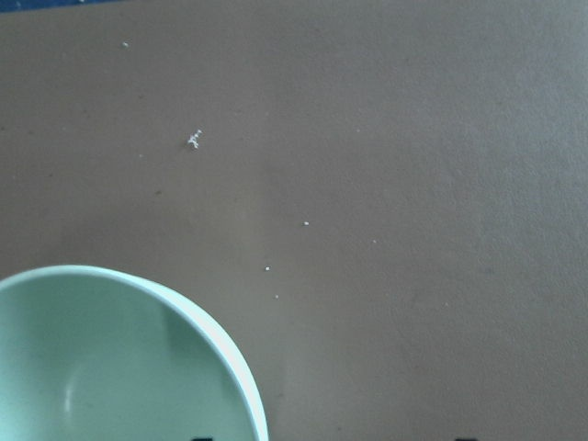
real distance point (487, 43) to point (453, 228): 8 cm.
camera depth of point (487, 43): 18 cm.
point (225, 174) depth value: 20 cm.
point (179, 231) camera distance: 20 cm.
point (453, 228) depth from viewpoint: 18 cm.
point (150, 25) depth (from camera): 20 cm.
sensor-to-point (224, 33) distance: 20 cm.
